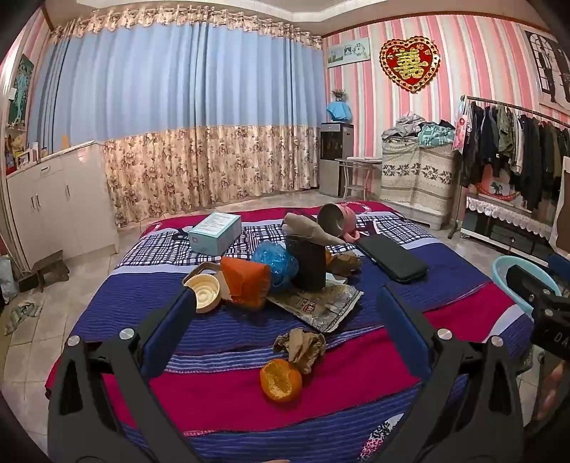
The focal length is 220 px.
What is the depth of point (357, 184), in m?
2.781
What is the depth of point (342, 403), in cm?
14.8
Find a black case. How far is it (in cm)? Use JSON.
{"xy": [396, 261], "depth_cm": 35.8}
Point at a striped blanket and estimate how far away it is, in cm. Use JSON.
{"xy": [361, 385], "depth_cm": 16.5}
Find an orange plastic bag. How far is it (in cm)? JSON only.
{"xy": [248, 280], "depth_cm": 25.4}
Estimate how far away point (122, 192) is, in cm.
177.5
